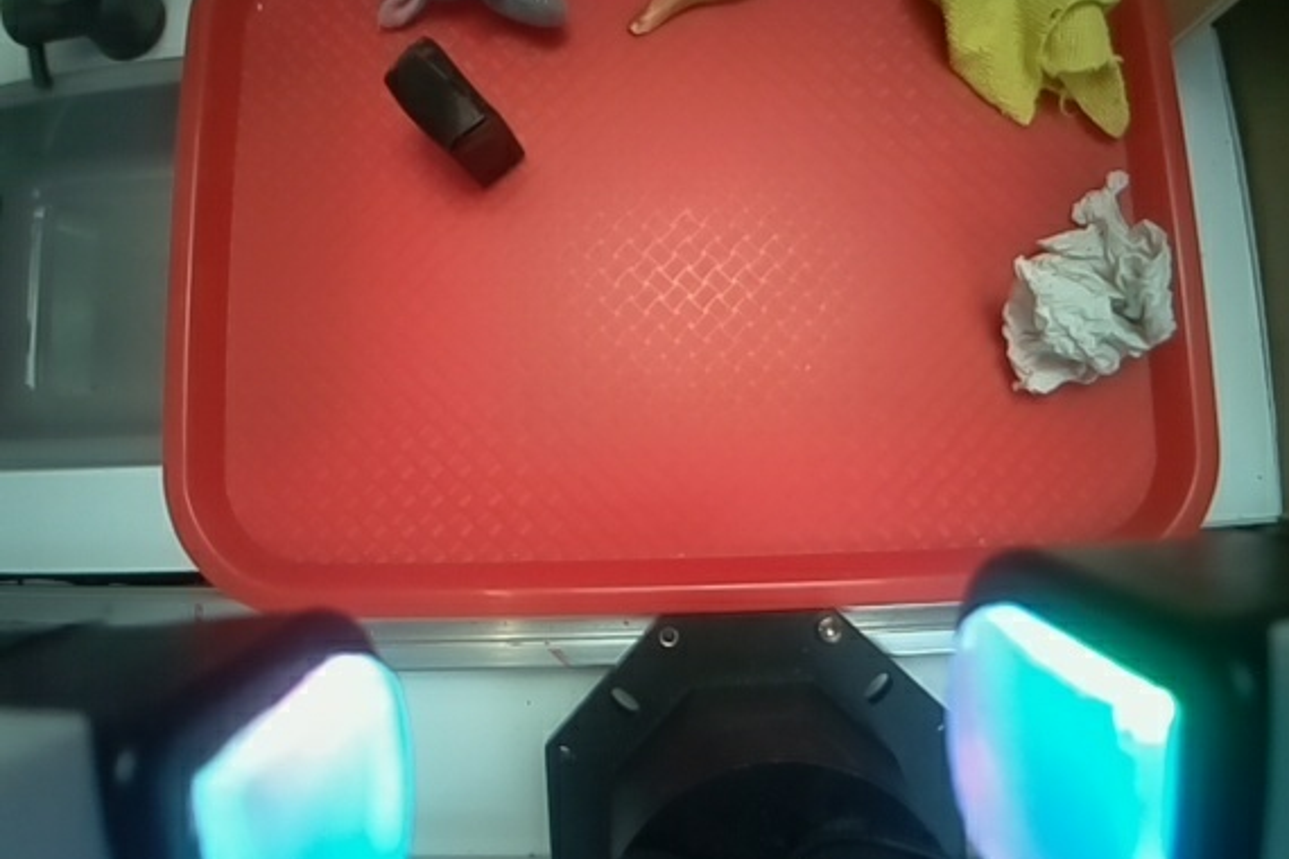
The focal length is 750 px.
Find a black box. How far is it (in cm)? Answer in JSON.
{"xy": [453, 114], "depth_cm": 27.3}
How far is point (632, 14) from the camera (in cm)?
30.9
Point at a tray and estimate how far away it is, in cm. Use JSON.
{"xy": [679, 435], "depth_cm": 29.6}
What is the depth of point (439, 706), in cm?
29.3
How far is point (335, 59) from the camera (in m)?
0.305
